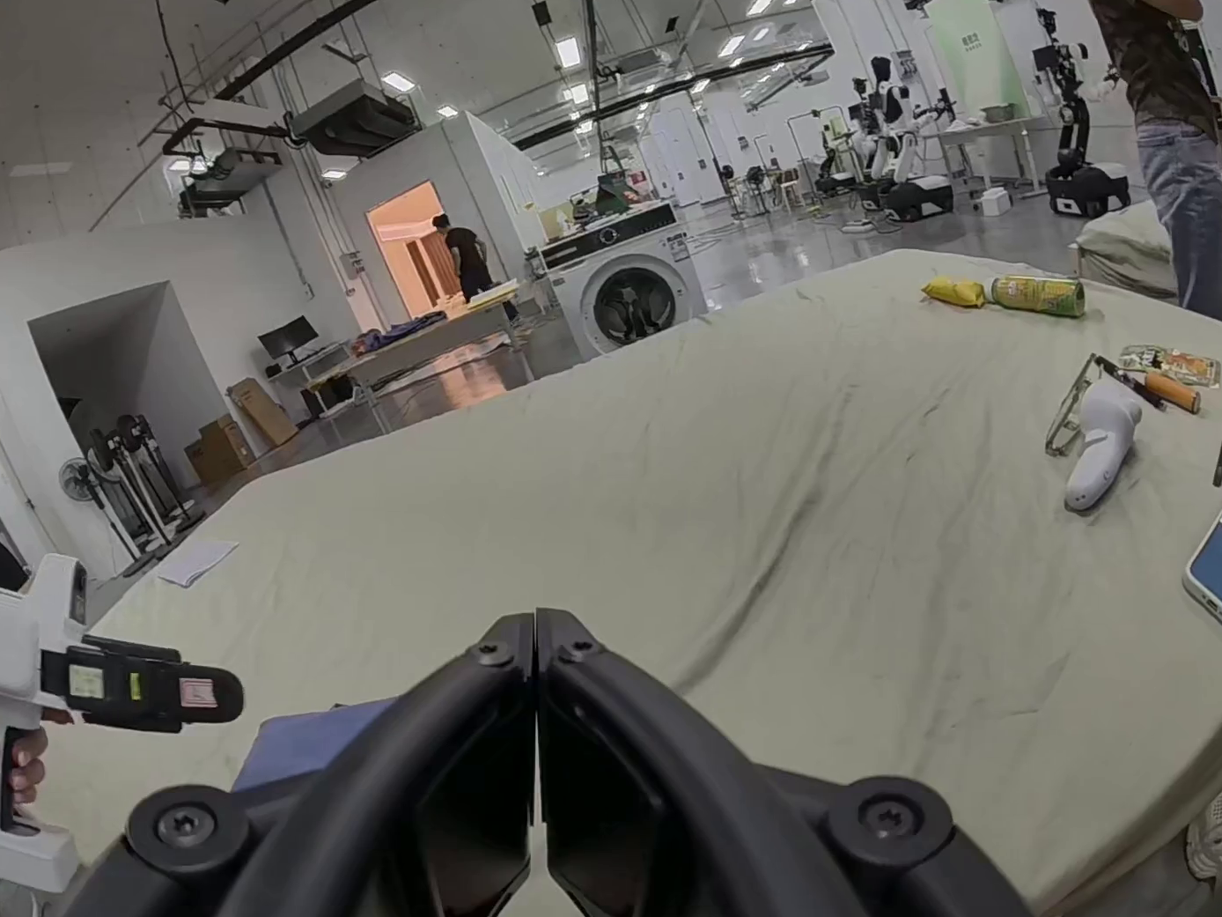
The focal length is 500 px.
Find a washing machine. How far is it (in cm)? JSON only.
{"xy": [626, 283], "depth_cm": 212.0}
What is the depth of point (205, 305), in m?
5.015
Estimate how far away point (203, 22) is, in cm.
399.1
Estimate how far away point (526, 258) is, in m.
6.696
